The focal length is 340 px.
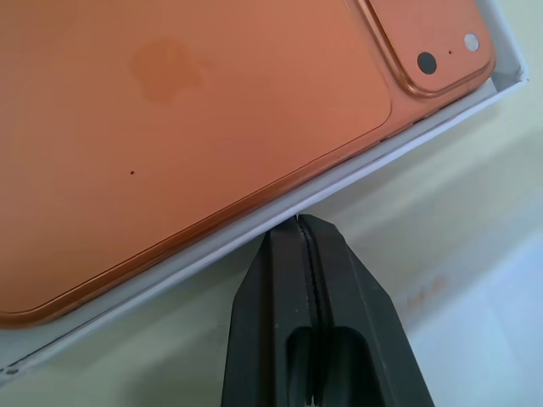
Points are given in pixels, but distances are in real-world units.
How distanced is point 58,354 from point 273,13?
0.095 meters

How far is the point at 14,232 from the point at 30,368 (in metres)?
0.032

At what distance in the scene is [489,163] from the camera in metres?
0.127

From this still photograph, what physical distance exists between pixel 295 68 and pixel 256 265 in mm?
50

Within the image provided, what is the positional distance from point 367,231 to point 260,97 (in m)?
0.057

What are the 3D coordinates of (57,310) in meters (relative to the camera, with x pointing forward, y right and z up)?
(0.069, -0.044, -0.023)

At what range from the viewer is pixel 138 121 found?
3.01 inches

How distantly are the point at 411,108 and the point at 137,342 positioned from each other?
0.325 feet

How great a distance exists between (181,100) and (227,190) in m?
0.024

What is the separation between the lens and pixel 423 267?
11.0 cm

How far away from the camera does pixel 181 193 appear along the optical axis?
0.249ft

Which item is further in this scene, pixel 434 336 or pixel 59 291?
pixel 434 336

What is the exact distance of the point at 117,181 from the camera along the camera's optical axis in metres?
0.074

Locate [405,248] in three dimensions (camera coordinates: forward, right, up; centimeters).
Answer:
(11.1, 4.6, -1.5)

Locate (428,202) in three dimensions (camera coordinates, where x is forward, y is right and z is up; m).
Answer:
(0.117, 0.057, 0.000)

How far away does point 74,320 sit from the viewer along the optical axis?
72 mm

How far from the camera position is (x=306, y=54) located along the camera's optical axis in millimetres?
85

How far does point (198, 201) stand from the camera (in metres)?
0.076

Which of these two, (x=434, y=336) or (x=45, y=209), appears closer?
(x=45, y=209)

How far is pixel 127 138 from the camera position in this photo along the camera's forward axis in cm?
7.6

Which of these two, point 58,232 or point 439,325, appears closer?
point 58,232
